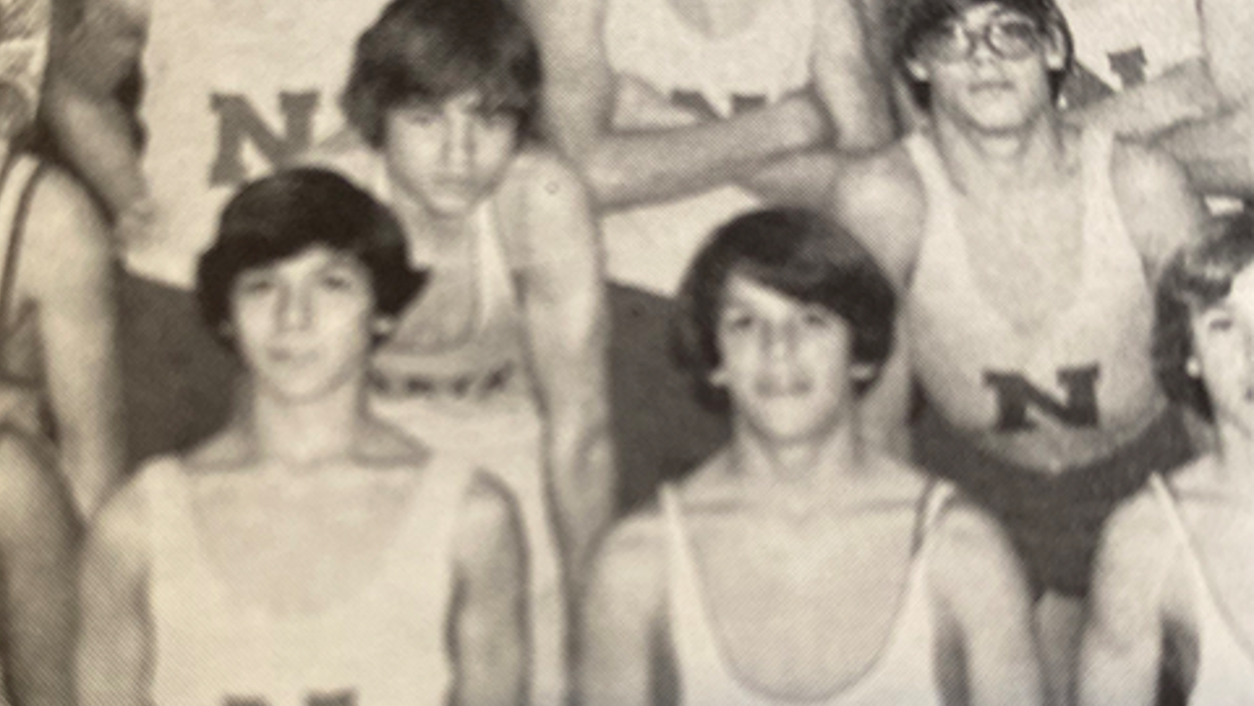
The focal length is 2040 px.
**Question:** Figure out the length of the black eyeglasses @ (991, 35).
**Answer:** It comes to about 0.14m.

